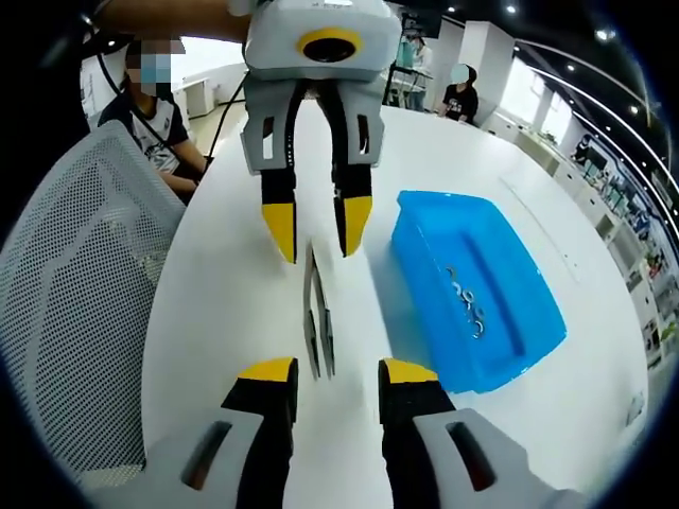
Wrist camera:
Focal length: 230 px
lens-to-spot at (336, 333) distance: 15.5 cm.
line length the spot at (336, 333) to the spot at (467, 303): 11.9 cm.
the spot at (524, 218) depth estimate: 29.9 cm.
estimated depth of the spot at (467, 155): 43.0 cm.
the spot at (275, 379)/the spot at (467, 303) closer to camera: The spot at (275, 379).
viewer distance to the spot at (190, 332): 13.7 cm.
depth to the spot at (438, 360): 13.6 cm.
